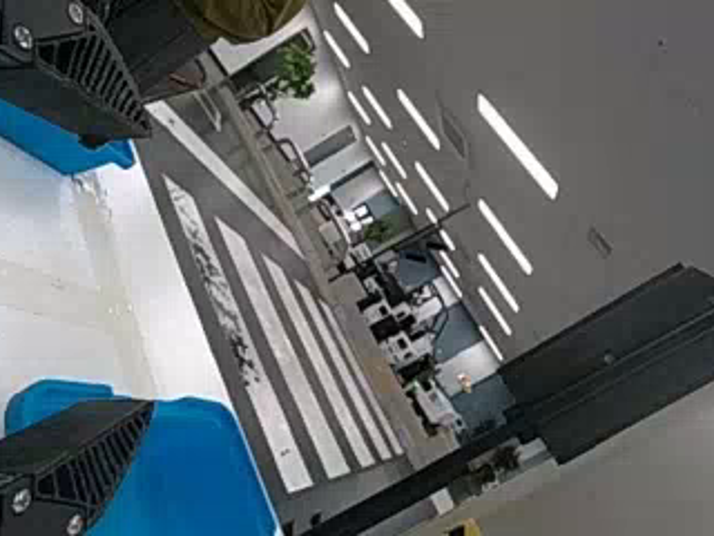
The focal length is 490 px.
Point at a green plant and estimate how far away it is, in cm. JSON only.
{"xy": [293, 83], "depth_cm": 807.9}
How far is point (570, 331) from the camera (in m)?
1.618
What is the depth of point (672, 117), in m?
2.635
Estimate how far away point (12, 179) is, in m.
0.470
